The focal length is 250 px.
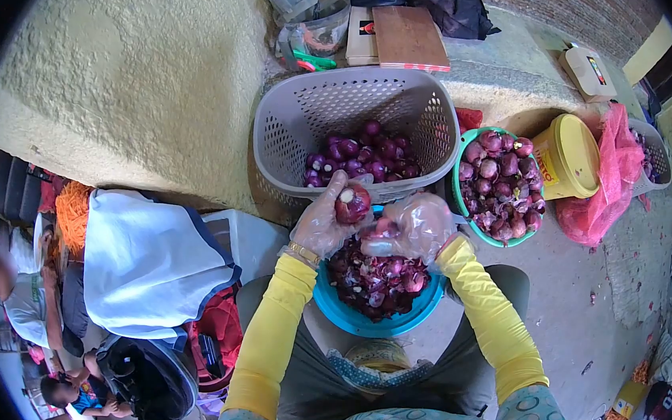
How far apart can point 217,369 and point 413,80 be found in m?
0.82

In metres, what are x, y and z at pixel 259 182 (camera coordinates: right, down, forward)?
(-0.210, -0.076, 0.655)

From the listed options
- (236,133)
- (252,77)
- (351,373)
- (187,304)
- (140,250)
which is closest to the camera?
(140,250)

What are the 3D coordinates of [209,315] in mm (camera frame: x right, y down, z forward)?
(-279, 228, 451)

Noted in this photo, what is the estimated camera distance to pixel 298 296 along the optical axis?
1.124 feet

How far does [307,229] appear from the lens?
348 mm

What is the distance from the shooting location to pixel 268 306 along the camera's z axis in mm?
321

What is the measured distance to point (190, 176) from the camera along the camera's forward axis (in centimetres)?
36.8

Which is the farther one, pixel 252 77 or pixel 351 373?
pixel 252 77

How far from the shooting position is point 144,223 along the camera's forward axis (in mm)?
313

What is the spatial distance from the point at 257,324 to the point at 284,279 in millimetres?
80

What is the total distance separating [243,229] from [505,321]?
21.20 inches

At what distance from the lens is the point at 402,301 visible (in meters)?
0.70

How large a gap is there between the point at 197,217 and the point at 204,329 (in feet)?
0.87

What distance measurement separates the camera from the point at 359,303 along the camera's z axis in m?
0.75

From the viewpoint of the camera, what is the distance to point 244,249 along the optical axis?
52.2 cm

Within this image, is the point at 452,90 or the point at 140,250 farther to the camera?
the point at 452,90

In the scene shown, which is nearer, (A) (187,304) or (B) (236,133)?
(A) (187,304)

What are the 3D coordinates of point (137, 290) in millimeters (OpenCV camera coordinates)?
(-318, 122, 280)

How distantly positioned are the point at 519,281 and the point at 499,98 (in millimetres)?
561

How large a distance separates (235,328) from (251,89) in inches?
22.52

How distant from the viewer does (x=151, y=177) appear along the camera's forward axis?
0.29 metres

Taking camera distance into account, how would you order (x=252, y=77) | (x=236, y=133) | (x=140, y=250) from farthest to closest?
(x=252, y=77)
(x=236, y=133)
(x=140, y=250)
